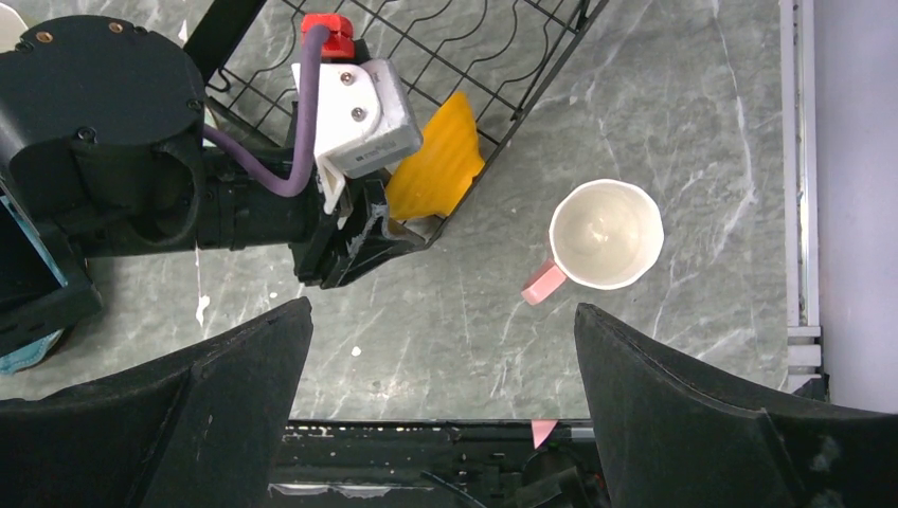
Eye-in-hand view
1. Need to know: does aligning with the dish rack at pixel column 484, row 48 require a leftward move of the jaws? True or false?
false
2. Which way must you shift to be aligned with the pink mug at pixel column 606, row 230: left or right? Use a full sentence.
The side of the gripper that the pink mug at pixel column 606, row 230 is on is the right.
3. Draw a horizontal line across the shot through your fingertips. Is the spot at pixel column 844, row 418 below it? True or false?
True.
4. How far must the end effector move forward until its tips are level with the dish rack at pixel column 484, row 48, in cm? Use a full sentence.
Moving straight along its axis, the tool tip reaches the level of the dish rack at pixel column 484, row 48 after 35.3 centimetres.
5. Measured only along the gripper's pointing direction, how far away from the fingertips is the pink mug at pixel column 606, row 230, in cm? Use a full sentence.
The gripper's remaining advance to be level with the pink mug at pixel column 606, row 230 is 20.0 centimetres.
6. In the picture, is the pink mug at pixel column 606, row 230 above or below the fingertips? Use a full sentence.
In the picture, the pink mug at pixel column 606, row 230 is above the fingertips.
